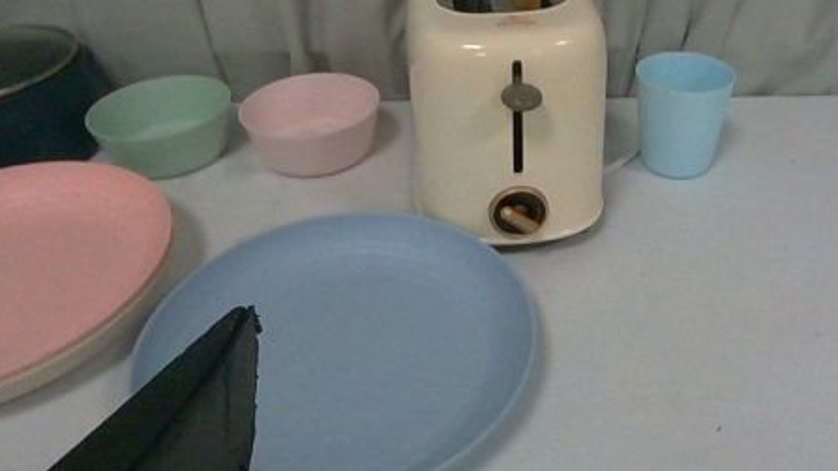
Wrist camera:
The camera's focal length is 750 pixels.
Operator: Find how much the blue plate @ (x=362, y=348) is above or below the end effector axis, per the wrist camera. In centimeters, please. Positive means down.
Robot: 25.7
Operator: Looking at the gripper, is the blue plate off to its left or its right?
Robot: left
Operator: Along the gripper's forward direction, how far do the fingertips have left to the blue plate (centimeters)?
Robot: 24.8
